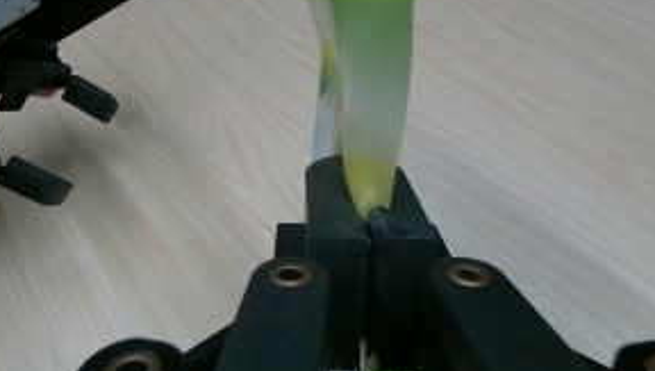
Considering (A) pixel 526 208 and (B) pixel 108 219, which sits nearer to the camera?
(A) pixel 526 208

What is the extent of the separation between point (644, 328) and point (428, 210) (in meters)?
0.134

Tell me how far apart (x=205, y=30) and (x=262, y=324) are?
0.455m

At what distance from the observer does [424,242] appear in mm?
79

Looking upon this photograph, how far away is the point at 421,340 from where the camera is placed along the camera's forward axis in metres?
0.079

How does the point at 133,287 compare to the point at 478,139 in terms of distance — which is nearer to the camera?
the point at 133,287

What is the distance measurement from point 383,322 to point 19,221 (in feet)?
1.276

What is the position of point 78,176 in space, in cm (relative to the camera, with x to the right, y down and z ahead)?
(-20.3, -0.8, 39.4)

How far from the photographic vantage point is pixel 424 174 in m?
0.349

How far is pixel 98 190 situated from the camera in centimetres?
38.3

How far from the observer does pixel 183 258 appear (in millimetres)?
341

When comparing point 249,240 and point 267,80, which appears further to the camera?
point 267,80

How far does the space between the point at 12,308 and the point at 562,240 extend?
0.368 m

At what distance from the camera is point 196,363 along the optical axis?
0.215ft

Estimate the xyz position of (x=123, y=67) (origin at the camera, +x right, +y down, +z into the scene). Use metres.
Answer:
(-0.194, -0.113, 0.459)

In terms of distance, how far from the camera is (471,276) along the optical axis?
73 mm

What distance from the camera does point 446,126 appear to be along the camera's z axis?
368 millimetres

